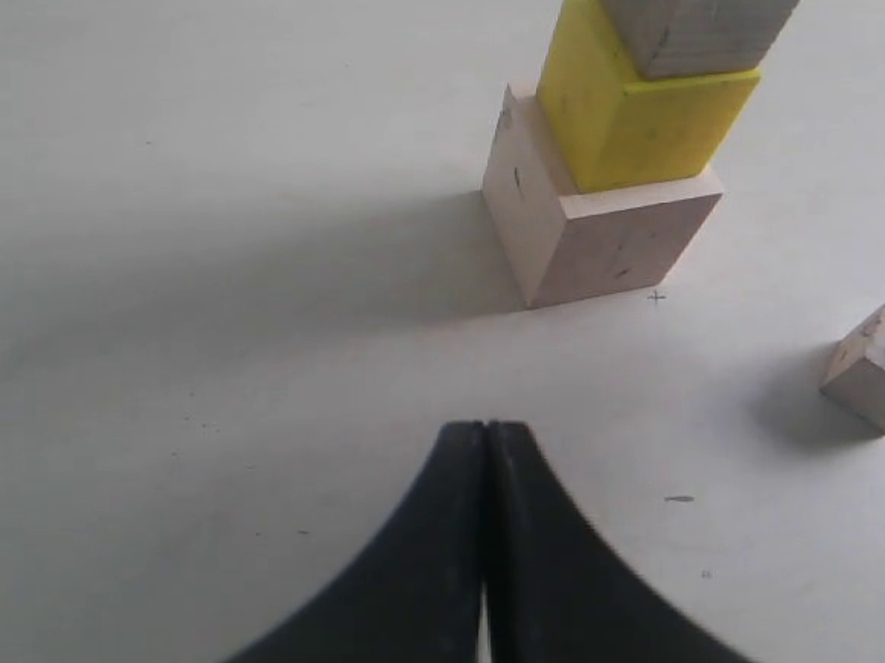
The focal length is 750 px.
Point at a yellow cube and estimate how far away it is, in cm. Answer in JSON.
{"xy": [628, 130], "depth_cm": 29.4}
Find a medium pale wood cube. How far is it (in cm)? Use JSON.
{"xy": [576, 244], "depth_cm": 33.5}
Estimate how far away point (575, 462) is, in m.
0.338
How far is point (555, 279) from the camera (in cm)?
35.8
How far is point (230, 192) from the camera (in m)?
0.384
